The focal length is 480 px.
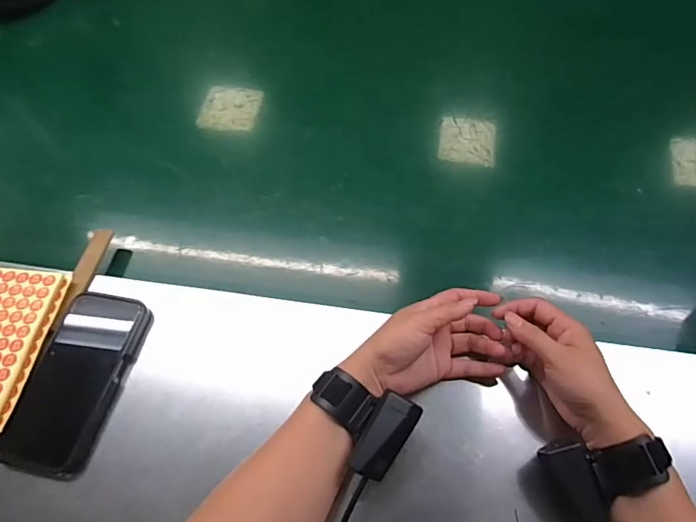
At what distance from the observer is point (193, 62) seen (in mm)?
822

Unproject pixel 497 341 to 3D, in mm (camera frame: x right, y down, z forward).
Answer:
(142, 76, 436)

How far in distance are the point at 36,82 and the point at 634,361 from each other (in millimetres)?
1015

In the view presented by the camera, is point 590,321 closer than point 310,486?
No

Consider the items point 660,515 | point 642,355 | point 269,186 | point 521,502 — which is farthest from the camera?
point 269,186

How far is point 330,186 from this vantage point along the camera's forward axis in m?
0.610

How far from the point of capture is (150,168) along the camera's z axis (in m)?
0.650

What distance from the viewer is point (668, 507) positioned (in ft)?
1.104

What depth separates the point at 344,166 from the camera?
0.625 metres

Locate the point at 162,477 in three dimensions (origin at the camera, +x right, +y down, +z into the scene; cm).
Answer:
(-16.2, 19.4, 44.5)

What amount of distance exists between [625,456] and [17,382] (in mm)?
541

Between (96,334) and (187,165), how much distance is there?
24.4 cm

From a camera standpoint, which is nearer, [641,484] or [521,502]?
[641,484]

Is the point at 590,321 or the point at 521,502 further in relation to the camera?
the point at 590,321

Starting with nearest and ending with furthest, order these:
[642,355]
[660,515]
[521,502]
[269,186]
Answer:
[660,515] < [521,502] < [642,355] < [269,186]

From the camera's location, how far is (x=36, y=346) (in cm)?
49.7

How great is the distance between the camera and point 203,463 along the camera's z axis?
1.472 feet

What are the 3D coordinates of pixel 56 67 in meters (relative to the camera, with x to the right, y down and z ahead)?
(-0.496, -0.333, 0.888)

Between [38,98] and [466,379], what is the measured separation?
2.935 ft

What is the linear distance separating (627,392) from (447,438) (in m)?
0.187

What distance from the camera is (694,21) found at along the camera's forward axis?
876 mm

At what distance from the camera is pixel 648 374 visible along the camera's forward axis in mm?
442

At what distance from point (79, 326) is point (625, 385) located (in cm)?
55.1
